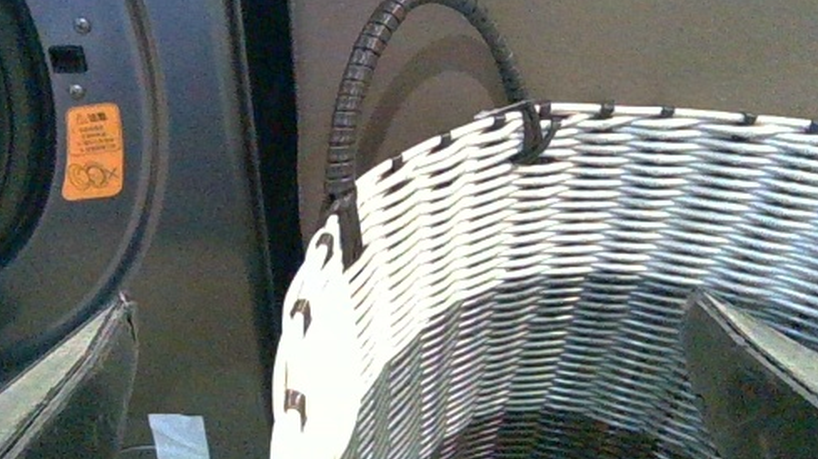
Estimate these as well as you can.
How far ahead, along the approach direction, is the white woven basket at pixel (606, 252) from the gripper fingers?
0.250 m
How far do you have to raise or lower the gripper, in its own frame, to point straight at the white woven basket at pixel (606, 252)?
Down 0.183 m
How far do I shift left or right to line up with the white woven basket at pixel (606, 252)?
Right 0.157 m
